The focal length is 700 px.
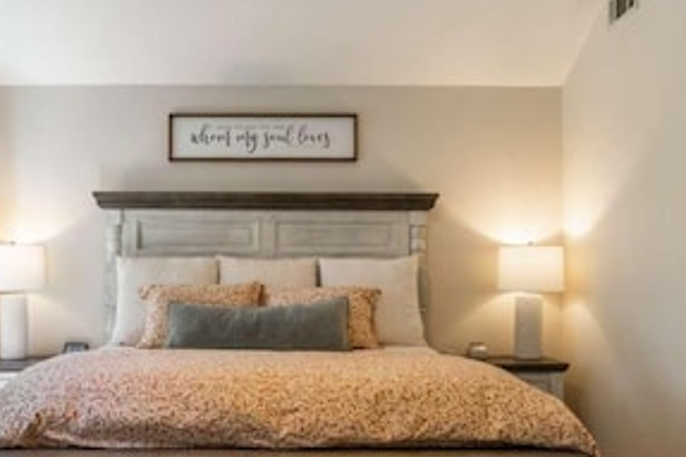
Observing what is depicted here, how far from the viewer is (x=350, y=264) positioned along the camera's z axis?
13.2 feet

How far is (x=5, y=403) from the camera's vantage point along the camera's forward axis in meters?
2.18

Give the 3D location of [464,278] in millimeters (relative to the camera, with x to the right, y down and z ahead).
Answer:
(729, 322, 4394)

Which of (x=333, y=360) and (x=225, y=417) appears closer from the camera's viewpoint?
(x=225, y=417)

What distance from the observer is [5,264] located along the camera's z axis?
12.7 ft

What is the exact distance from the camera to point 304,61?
425 cm

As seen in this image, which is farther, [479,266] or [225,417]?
[479,266]

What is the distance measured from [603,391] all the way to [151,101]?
3096mm

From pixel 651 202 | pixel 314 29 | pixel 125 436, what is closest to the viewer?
pixel 125 436

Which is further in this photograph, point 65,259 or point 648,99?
point 65,259

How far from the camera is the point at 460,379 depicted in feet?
7.88

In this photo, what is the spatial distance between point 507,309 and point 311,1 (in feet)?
7.13

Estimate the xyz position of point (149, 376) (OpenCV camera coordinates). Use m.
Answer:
(-0.66, 0.51, 2.28)

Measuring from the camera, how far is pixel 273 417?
2.20 m

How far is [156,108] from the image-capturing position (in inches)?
169

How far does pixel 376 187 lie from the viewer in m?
4.39

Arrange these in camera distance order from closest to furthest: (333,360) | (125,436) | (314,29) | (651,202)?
(125,436) → (333,360) → (651,202) → (314,29)

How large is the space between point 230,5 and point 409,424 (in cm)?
261

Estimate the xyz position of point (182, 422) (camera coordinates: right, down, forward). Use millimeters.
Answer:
(-522, 626, 2167)

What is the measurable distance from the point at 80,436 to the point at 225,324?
1.04 meters

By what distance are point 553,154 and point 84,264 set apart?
9.73ft

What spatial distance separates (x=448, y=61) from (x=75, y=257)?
2544mm

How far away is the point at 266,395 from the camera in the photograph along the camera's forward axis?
225 cm
